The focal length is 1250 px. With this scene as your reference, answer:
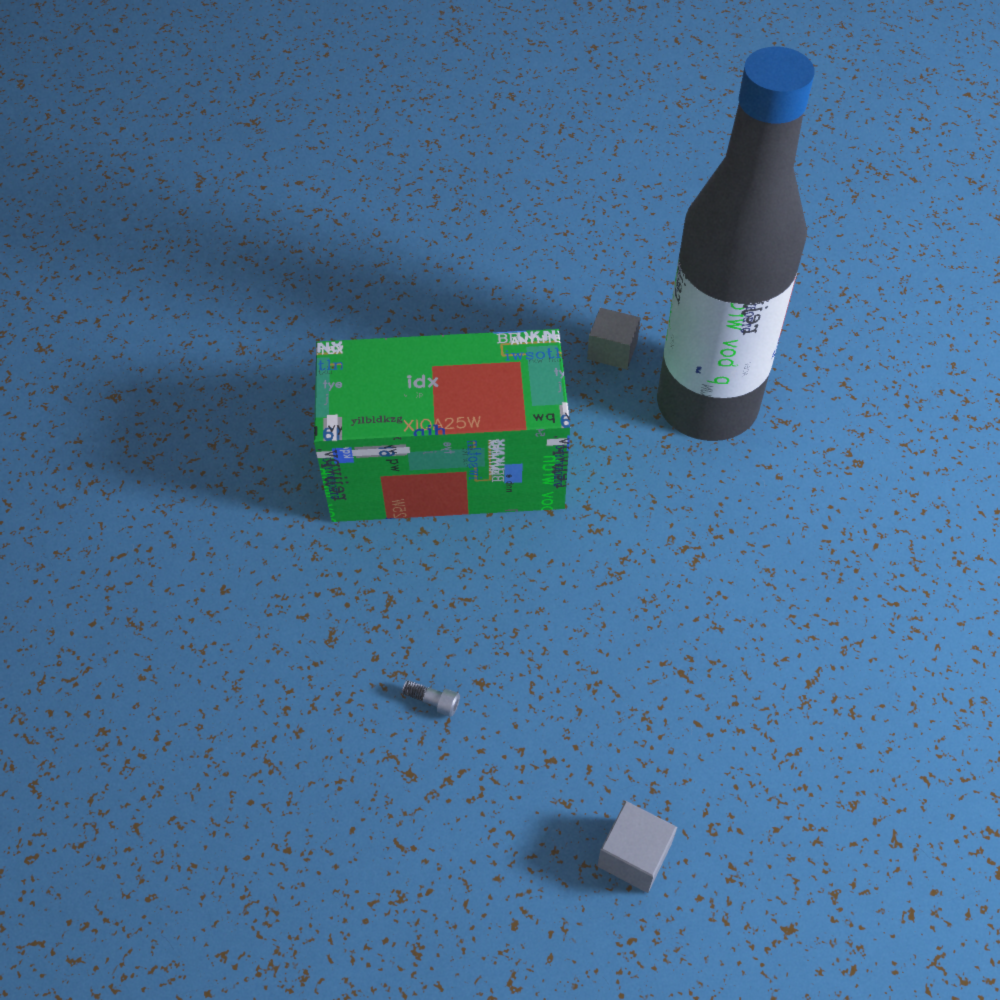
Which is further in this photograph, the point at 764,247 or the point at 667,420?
the point at 667,420

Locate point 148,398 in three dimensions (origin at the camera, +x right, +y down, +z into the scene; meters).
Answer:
(-0.207, -0.060, 0.735)

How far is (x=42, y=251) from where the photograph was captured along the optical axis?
2.630ft

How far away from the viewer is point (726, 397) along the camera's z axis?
68.2 centimetres

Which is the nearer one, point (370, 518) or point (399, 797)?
point (399, 797)

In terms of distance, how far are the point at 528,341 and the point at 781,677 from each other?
216mm

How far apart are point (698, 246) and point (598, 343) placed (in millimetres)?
136

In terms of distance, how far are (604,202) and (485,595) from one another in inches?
11.98

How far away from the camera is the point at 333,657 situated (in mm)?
642

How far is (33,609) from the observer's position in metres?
0.658

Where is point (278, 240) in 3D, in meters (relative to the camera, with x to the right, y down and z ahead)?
(-0.143, -0.167, 0.806)

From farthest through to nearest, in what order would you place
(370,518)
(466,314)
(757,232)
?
(466,314), (370,518), (757,232)

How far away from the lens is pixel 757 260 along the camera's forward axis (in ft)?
1.959

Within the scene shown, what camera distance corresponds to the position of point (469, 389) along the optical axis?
0.640 metres

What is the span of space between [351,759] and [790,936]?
22.0cm

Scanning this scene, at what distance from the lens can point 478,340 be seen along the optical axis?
2.159 feet

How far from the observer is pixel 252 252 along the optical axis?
2.624 ft
